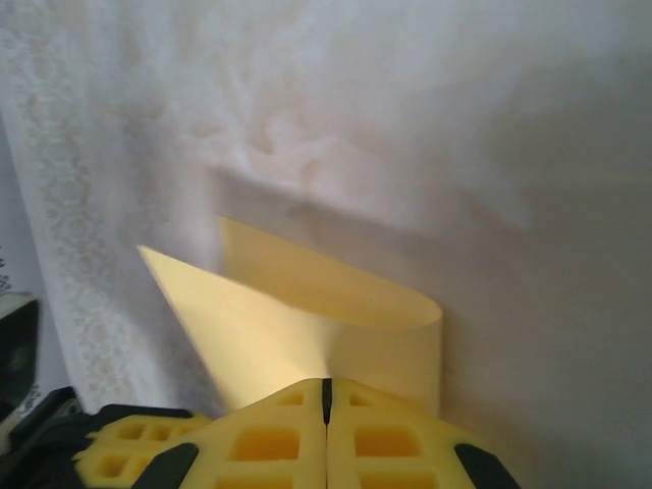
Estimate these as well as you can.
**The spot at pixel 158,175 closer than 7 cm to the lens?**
No.

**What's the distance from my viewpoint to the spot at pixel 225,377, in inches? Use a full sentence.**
The distance between the lens and the spot at pixel 225,377 is 6.7 in.

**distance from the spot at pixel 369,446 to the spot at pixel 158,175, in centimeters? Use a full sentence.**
The segment joining the spot at pixel 369,446 and the spot at pixel 158,175 has a length of 14.8 cm.

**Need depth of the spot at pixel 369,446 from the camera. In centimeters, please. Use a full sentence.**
Along the camera's viewing axis, the spot at pixel 369,446 is 7.2 cm out.

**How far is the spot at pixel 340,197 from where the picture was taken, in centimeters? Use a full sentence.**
Seen from the camera, the spot at pixel 340,197 lies at a depth of 9.7 cm.

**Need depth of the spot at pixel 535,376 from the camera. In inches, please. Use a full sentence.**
The z-distance from the camera to the spot at pixel 535,376 is 2.8 in.

